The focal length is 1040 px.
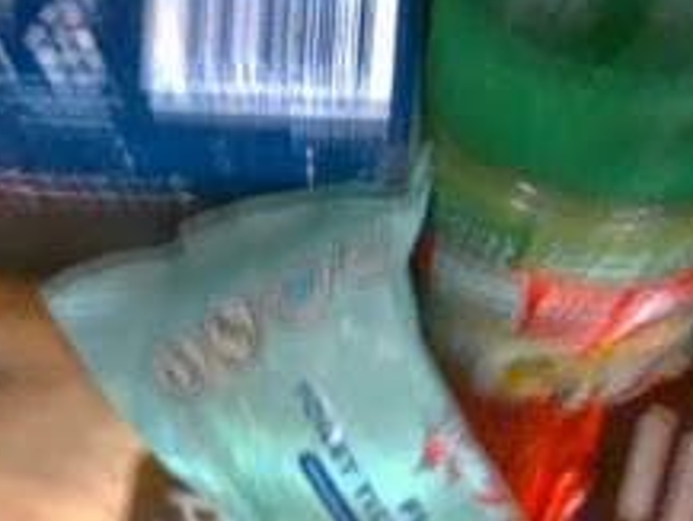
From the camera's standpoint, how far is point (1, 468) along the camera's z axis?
20.7 cm

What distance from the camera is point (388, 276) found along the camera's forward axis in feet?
0.65

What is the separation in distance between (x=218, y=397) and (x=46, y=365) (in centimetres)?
4.7

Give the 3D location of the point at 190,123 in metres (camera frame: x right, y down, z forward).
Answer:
(-0.030, -0.025, 0.196)

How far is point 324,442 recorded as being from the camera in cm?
19.7

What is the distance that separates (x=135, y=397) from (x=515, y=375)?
0.08 meters

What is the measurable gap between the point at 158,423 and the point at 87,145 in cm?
5.7

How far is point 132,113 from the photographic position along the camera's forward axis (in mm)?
196

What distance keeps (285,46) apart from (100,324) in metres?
0.07

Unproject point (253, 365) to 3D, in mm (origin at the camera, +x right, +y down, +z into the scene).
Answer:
(-18, 21, 201)

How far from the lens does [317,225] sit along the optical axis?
0.20 metres

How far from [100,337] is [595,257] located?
98mm

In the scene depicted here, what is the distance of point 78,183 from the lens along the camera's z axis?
206 mm

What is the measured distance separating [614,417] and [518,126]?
0.10m

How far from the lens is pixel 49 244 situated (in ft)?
0.83

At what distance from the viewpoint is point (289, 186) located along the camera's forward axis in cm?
20.4

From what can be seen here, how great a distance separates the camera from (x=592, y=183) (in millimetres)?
189

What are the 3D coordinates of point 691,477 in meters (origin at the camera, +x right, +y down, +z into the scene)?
(0.072, 0.046, 0.227)
